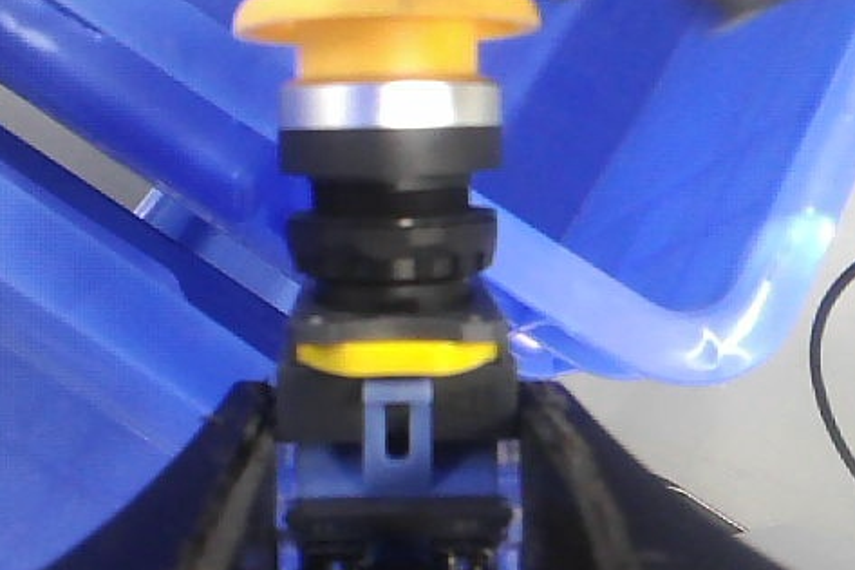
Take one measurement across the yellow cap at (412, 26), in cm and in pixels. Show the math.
Real size ~ 3.7 cm
Endpoints: (234, 26), (537, 26)
Size in pixels = 537 - 234 = 303 px
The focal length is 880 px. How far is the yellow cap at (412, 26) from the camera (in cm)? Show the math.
Depth = focal length * real size / size in pixels = 880 * 3.7 / 303 = 10.7 cm
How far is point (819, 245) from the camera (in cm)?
19.5
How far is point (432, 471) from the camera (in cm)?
10.9
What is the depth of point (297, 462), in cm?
11.0
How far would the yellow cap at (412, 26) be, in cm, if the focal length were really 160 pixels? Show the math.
Depth = focal length * real size / size in pixels = 160 * 3.7 / 303 = 2.0 cm
